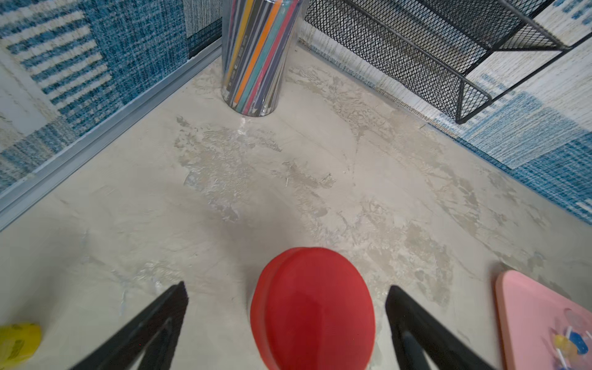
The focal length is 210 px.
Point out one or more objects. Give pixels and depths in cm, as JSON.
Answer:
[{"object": "red lid", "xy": [312, 307], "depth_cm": 10.8}]

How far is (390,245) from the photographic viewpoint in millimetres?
260

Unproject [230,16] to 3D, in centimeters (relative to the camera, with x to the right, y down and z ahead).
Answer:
(-5.4, -14.9, 20.3)

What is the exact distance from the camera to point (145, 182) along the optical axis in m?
0.215

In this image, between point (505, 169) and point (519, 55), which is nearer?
point (519, 55)

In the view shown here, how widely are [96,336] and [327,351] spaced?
0.174 metres

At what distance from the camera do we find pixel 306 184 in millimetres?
267

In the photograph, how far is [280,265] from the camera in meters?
0.117

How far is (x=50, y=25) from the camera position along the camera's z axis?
19.0cm

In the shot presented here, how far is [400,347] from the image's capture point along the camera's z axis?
0.085 metres

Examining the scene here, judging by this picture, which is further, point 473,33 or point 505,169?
point 505,169

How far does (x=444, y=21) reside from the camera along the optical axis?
316 mm

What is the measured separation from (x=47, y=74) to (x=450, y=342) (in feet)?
1.157

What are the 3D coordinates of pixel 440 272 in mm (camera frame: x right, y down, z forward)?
(197, 111, 263)

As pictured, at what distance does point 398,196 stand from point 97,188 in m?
0.360

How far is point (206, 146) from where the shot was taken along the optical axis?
252 millimetres

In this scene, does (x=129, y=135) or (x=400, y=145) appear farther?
(x=400, y=145)

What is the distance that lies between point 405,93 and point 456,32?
11.7 centimetres
